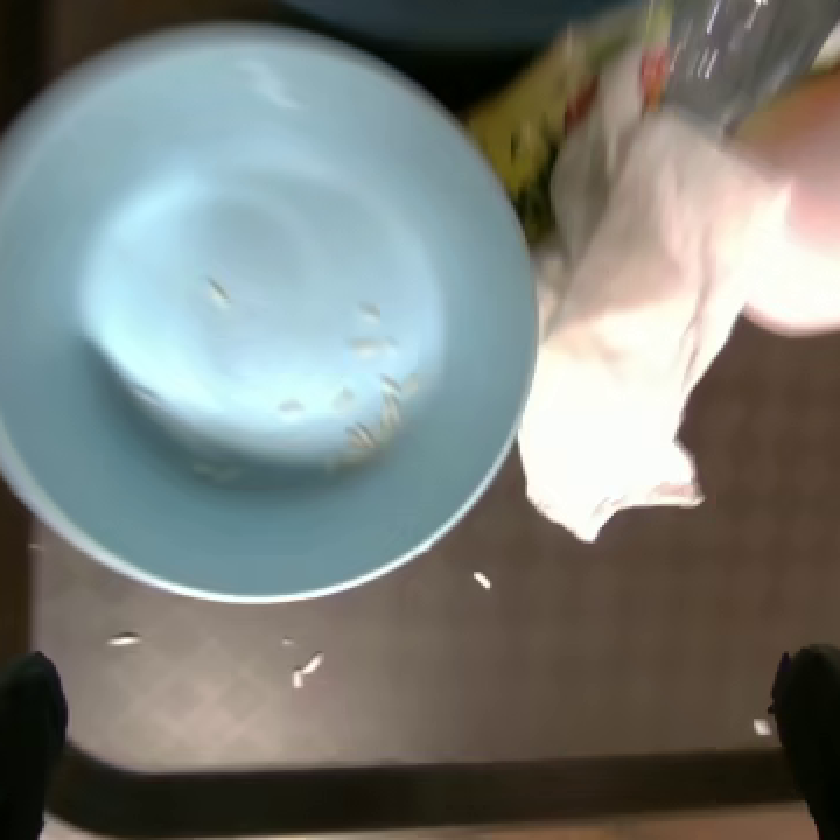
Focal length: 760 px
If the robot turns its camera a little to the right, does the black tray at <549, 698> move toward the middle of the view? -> yes
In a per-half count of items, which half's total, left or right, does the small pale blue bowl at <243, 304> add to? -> left
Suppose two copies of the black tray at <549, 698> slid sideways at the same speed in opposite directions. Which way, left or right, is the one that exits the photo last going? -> left
